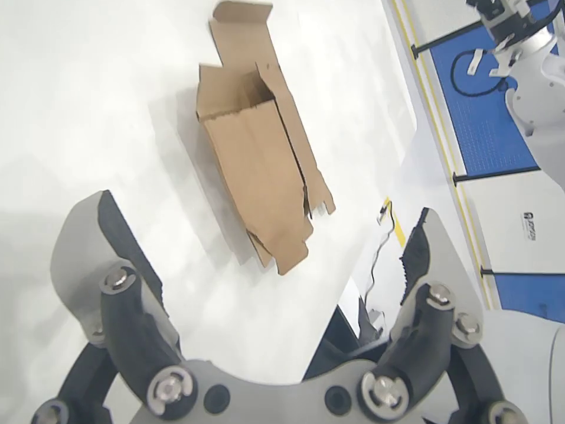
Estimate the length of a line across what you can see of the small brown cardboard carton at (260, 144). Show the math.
Real span ≈ 22.9 cm
Endpoints: (217, 5), (298, 263)
Apparent span = √((298 − 217)² + (263 − 5)²) = 270 px
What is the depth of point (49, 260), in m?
0.14
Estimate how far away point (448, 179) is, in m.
3.01
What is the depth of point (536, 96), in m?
0.40
